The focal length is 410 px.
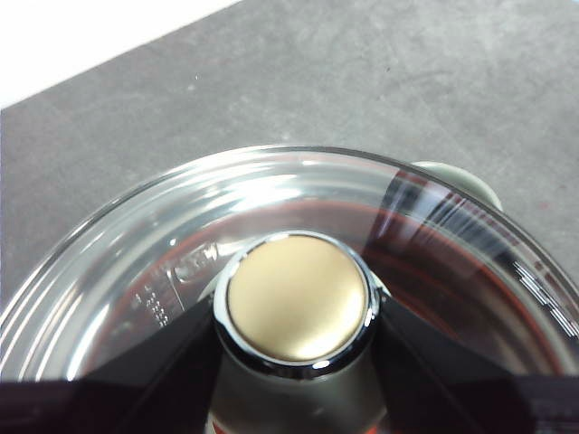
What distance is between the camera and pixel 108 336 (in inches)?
6.93

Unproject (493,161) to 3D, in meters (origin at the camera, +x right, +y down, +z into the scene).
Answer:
(0.204, -0.058, 0.428)

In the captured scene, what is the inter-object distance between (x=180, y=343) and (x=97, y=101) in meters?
0.487

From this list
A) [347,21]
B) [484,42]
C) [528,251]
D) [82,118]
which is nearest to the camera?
[528,251]

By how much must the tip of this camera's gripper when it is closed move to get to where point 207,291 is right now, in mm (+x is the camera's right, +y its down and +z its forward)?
(-31, -1, 10)

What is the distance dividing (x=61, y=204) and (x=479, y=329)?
0.394 metres

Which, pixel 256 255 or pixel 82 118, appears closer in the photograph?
pixel 256 255

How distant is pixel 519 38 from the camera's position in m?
0.572

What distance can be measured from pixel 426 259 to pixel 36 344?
0.549 feet

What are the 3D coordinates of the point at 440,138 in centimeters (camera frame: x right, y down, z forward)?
(15.7, -8.6, 44.9)

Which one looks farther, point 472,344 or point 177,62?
point 177,62

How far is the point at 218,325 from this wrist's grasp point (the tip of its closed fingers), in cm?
3.1

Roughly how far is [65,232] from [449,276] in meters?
0.354

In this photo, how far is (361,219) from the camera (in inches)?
7.73

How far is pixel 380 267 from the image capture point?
0.196 meters

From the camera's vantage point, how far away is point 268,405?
109mm

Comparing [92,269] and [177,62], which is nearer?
[92,269]

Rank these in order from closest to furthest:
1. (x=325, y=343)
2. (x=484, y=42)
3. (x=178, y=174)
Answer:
(x=325, y=343) < (x=178, y=174) < (x=484, y=42)

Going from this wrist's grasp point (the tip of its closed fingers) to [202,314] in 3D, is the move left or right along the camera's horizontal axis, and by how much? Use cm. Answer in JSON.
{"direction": "left", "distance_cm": 2.5}

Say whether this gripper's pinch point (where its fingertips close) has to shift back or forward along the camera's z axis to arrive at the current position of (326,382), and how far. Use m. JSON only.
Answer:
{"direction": "back", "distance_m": 0.026}

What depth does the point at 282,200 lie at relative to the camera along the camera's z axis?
201 millimetres

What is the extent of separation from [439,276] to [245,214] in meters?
0.095

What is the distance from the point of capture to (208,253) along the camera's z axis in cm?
19.4

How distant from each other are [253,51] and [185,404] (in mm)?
536

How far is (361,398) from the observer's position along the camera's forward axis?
0.113m

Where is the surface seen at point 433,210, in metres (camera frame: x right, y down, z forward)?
(0.063, -0.003, 0.189)

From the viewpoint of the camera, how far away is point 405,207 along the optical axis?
7.58 inches
